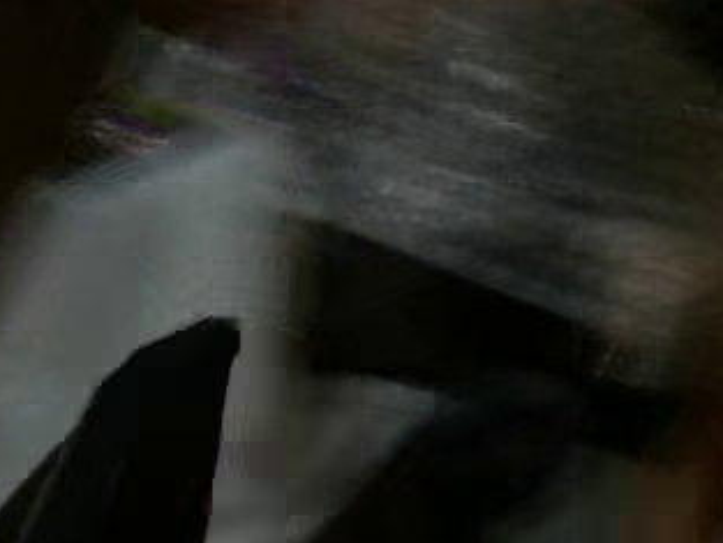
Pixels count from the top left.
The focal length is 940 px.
The spot at pixel x=72, y=479 has a depth from the camera of 8.0 cm.
From where the picture was taken, the spot at pixel x=86, y=514 is about 7.6 cm away.
In this image, the depth of the spot at pixel x=77, y=479 is roughly 8.0 cm.
The distance between the camera and the spot at pixel x=112, y=403 comes out to 8.9 cm.
Seen from the camera, the spot at pixel x=215, y=373 lies at a depth of 10.4 cm.
Straight-line distance, the spot at pixel x=77, y=479 to the spot at pixel x=215, y=373: 2.6 cm.
The actual distance between the spot at pixel x=86, y=514 and the spot at pixel x=112, y=403 is close to 1.4 cm.
